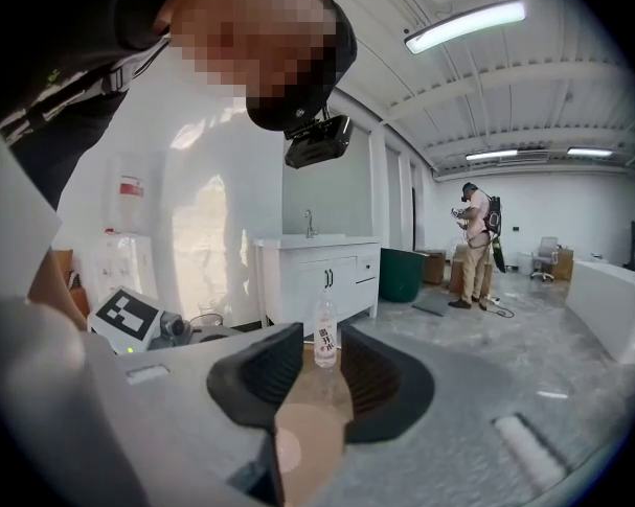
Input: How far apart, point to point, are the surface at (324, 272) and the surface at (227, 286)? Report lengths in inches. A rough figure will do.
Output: 31
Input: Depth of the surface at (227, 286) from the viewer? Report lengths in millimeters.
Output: 1167
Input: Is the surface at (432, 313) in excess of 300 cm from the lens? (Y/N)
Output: N
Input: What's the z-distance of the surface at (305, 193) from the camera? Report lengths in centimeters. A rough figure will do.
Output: 166
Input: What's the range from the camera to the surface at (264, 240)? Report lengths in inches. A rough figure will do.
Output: 41
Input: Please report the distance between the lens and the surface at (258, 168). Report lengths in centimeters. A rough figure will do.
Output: 120
